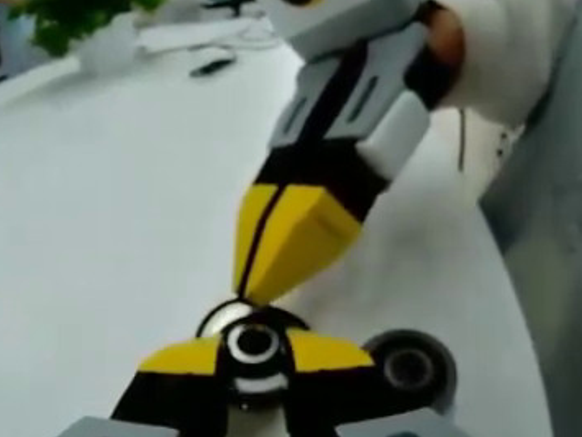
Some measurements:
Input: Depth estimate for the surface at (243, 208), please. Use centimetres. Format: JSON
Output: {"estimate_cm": 15.2}
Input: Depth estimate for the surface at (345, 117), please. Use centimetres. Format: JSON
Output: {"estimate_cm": 13.2}
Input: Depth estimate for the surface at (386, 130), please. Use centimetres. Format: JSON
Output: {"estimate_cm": 11.8}
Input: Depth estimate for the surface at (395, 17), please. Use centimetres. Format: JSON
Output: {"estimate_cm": 13.1}
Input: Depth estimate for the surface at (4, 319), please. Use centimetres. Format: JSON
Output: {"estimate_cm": 13.9}
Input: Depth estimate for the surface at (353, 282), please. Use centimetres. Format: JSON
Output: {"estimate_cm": 17.8}
